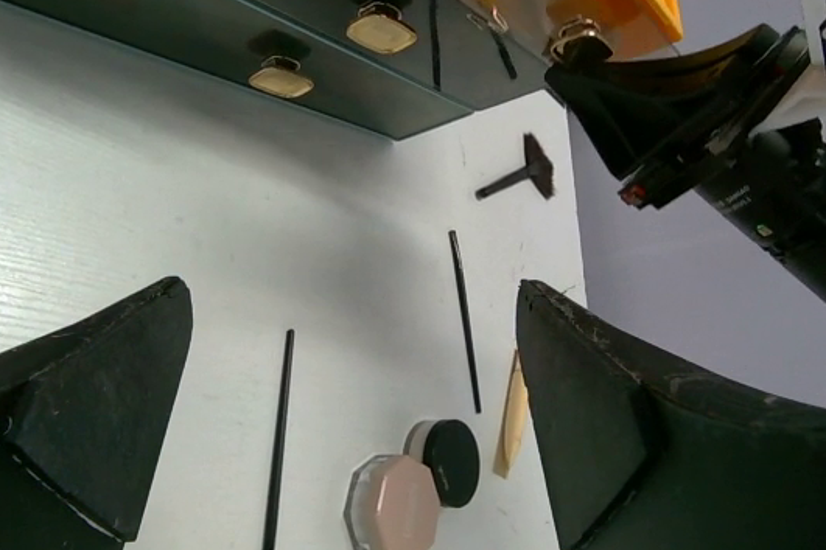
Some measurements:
Depth reading at the thin black stick at (288, 344)?
A) 88 centimeters
B) 26 centimeters
C) 39 centimeters
D) 58 centimeters
C) 39 centimeters
How far should the hand move laterally to line up with the thin black stick at (288, 344)?
A) left by 5 centimeters
B) right by 5 centimeters
A) left by 5 centimeters
